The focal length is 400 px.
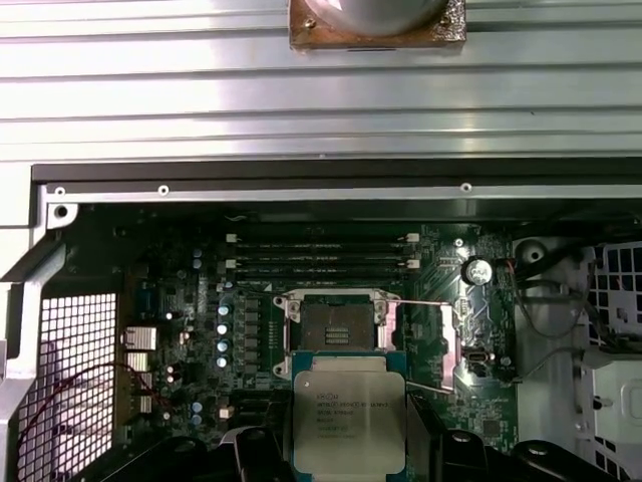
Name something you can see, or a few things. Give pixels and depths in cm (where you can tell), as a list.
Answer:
- thin wire lever (421, 301)
- cpu cover (448, 342): 31.7 cm

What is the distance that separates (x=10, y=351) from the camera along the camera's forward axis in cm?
19.4

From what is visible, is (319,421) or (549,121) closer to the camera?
(319,421)

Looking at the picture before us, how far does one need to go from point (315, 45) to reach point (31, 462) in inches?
14.20

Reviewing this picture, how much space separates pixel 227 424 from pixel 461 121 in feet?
1.044

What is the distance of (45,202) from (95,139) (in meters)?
0.199

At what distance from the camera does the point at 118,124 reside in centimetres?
35.7

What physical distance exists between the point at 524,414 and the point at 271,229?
0.258 meters

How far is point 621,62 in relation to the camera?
0.344 m

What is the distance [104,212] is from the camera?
0.225 metres

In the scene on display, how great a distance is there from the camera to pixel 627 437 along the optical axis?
0.756 ft

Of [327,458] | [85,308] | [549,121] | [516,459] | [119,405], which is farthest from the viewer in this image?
[549,121]

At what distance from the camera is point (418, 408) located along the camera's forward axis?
132mm

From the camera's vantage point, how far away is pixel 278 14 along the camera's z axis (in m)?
0.361

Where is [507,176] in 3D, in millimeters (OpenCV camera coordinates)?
(83, -31, 176)

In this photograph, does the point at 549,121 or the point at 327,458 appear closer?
the point at 327,458

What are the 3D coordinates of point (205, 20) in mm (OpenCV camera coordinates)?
(-107, -208, 362)

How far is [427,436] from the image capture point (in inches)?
4.46
